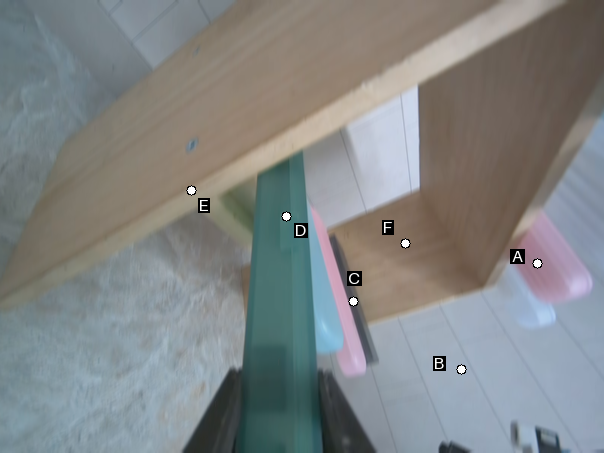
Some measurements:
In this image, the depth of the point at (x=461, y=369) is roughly 28.9 inches.
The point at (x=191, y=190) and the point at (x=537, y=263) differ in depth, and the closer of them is the point at (x=191, y=190).
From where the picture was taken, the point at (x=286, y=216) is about 4.3 inches away.
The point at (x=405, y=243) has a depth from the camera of 17.9 inches.
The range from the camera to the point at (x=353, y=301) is 15.6 inches.
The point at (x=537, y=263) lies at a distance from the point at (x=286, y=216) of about 11.1 inches.
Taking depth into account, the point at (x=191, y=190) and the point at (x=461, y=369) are 34.6 inches apart.
